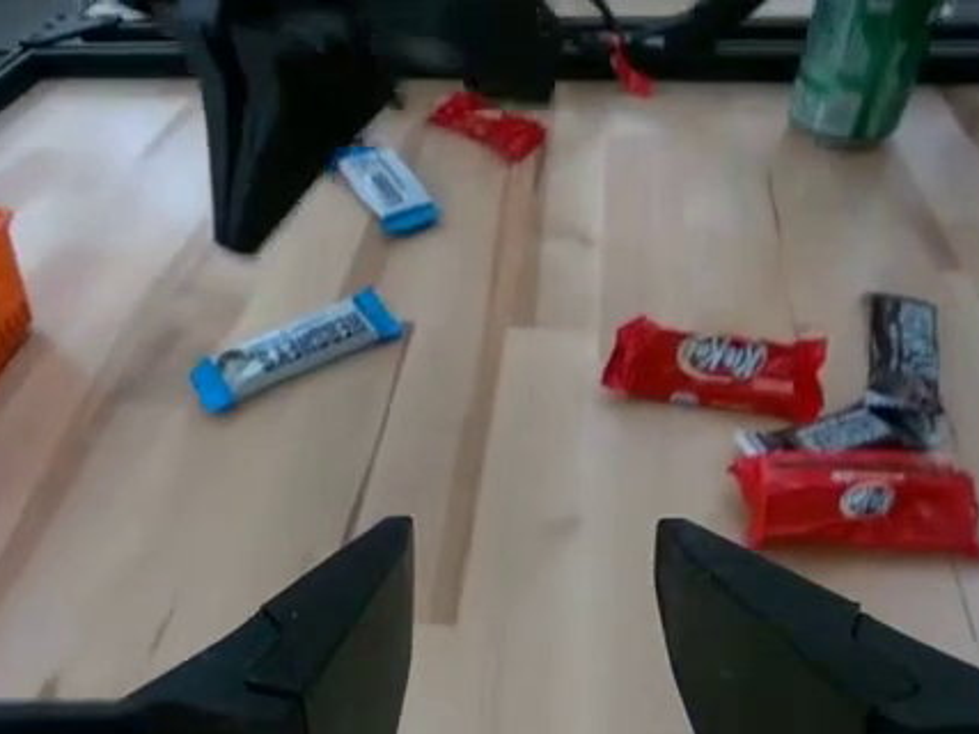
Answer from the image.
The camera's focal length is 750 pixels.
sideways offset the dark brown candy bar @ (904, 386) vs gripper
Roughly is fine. 17 cm to the right, approximately.
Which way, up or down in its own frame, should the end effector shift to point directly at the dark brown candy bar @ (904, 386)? Shift down.
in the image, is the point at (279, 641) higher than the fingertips No.
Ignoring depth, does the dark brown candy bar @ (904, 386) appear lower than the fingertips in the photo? No.
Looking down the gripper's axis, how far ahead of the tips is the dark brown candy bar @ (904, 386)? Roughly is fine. 19 cm or so.
